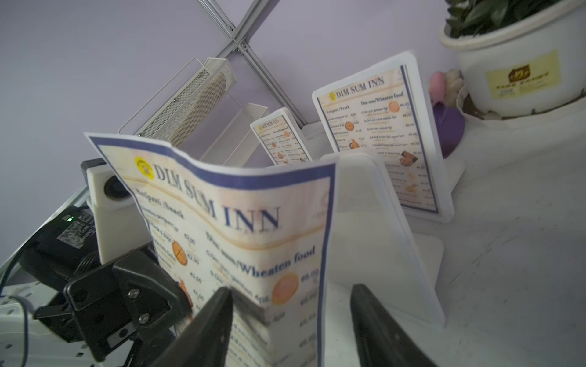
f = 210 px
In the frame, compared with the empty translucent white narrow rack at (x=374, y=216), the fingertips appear lower.
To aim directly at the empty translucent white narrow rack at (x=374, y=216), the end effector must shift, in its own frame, down.
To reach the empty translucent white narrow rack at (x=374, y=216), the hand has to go right.
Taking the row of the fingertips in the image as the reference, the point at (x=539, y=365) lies below it.
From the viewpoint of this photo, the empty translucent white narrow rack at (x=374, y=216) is 19 cm away.
